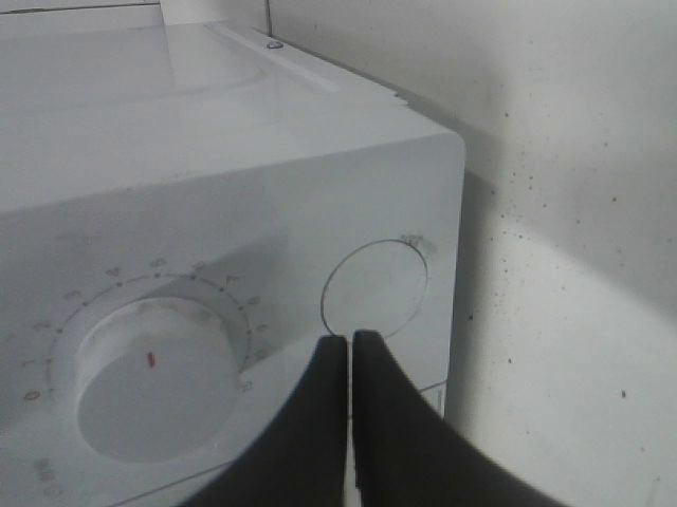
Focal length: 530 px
By my estimate, the dial seen at [149, 381] is 11.9 centimetres from the camera.
Comparing how far the spot at [403, 111] and the spot at [546, 68] are from the camera, the farther is the spot at [403, 111].
The segment joining the round button seen at [376, 288] and the dial seen at [149, 381] has a length of 6.3 centimetres.
The distance between the camera and the round button seen at [376, 288] comes out to 15.0 centimetres.
